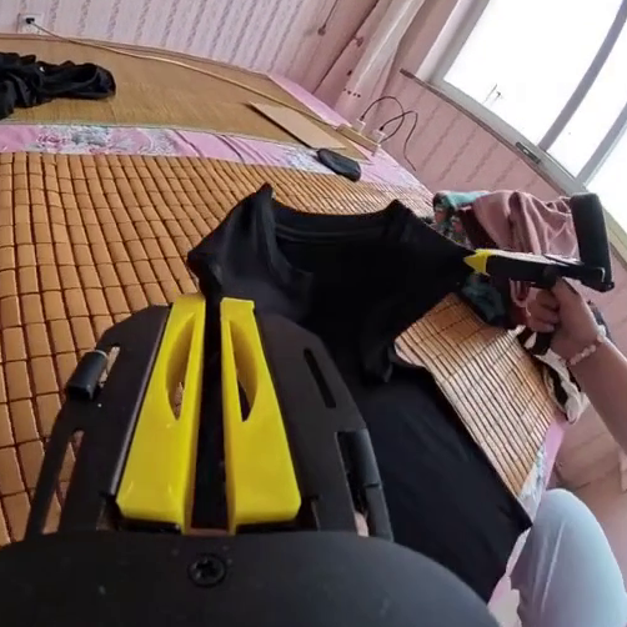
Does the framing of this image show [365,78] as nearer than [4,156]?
No

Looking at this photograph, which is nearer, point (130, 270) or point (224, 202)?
point (130, 270)

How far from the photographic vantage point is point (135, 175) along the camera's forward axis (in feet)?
1.846

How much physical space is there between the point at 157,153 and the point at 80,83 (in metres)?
0.359

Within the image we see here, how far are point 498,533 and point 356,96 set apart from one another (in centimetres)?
227.7

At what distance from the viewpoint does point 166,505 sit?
5.8 centimetres

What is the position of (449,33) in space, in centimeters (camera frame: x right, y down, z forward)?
(97.9, -170.5, 175.8)

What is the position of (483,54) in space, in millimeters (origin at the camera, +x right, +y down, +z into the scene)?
(1209, -1589, 1802)

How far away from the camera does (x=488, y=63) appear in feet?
5.930

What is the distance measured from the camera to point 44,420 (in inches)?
9.93

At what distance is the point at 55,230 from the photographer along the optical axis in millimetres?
388

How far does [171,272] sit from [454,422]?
1.672ft

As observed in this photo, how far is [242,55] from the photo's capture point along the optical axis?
64.19 inches

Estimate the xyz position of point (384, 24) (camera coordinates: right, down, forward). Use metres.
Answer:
(0.544, -1.713, 1.718)

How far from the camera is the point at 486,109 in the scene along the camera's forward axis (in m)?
1.862

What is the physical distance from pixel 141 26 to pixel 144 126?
107.9 centimetres

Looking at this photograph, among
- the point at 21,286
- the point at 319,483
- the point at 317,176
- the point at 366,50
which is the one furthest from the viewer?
the point at 366,50

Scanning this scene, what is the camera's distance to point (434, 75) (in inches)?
78.67

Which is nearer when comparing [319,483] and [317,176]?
[319,483]

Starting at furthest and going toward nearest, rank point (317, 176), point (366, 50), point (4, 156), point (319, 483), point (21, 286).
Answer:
point (366, 50) → point (317, 176) → point (4, 156) → point (21, 286) → point (319, 483)

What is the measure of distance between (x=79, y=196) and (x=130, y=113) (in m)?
0.428

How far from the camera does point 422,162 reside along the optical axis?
2065mm

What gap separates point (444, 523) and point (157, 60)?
1.707 m
